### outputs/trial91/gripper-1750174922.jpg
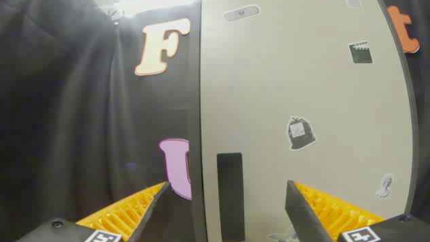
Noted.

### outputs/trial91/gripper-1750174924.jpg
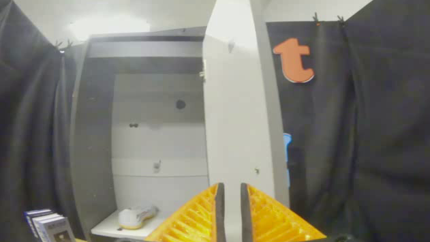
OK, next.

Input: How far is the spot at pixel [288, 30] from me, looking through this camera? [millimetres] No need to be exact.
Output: 1045 mm
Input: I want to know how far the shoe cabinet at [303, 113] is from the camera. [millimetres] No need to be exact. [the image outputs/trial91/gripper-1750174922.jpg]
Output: 253 mm
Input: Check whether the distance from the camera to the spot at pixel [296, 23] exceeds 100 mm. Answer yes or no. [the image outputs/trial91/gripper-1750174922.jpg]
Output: yes
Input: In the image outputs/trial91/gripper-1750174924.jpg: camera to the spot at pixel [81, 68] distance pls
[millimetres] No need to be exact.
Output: 505 mm
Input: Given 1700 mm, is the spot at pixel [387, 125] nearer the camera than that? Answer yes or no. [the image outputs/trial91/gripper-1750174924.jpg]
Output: yes
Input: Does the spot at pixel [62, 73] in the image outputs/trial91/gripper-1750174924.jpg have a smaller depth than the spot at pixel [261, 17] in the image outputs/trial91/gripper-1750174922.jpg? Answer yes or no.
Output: no
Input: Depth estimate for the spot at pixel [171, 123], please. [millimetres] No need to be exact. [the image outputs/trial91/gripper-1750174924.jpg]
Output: 816 mm
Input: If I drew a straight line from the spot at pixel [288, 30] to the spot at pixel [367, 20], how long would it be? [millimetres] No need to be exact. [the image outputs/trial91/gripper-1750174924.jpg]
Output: 433 mm
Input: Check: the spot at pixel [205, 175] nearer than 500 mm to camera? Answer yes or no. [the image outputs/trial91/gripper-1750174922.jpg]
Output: yes
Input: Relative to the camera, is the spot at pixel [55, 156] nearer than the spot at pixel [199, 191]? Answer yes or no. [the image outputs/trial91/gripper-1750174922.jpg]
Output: no
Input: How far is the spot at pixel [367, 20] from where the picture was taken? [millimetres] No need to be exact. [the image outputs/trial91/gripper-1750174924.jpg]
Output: 782 mm
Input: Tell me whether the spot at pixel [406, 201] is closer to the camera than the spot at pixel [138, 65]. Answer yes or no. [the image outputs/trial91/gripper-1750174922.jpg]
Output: yes
